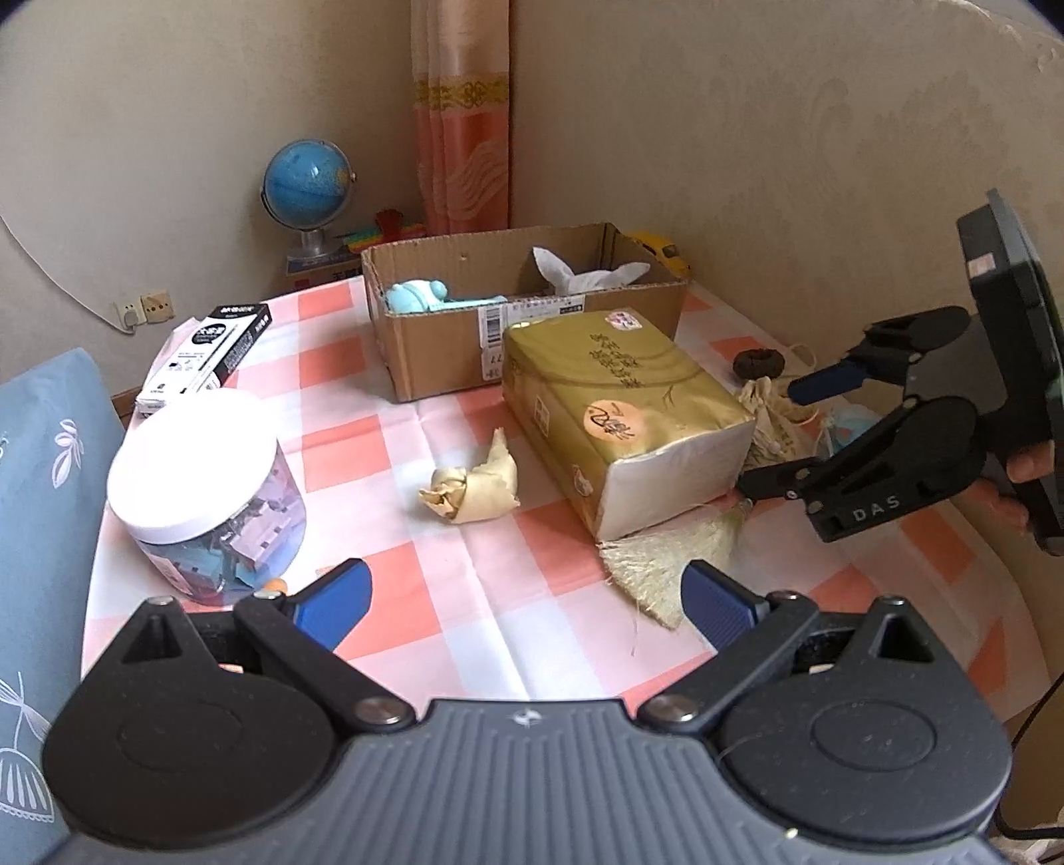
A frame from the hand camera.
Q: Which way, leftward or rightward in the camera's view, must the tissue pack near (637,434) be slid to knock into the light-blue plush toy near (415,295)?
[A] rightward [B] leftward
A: B
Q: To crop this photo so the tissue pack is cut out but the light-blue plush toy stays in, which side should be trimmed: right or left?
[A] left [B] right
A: B
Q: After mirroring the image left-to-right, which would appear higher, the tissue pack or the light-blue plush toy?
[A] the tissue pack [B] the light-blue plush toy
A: B
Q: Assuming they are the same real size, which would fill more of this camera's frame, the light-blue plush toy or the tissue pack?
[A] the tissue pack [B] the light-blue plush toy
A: A
